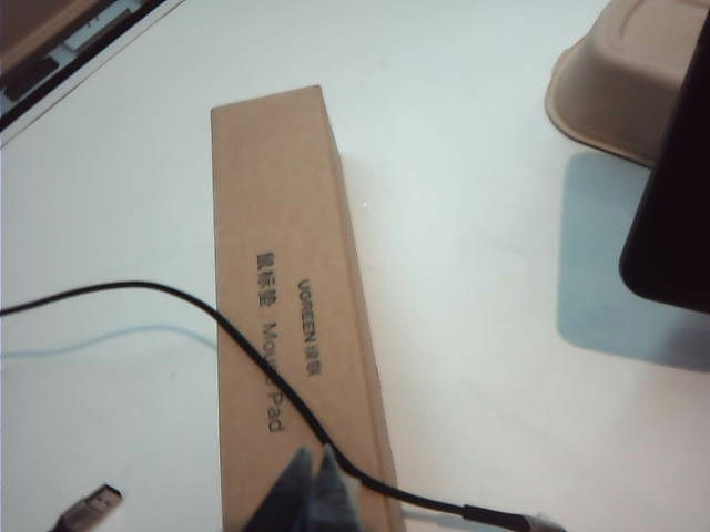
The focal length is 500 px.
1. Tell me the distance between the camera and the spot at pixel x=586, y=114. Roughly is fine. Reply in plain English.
I'd say 32 centimetres.
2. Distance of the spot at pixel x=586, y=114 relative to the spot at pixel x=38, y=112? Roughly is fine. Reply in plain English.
Somewhere around 43 centimetres.
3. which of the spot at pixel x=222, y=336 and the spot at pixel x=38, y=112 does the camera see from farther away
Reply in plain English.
The spot at pixel x=38, y=112, by depth.
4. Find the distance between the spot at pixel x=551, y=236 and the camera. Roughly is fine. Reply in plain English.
Roughly 30 centimetres from the viewpoint.
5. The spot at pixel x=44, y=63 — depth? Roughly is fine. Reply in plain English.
It's 45 centimetres away.
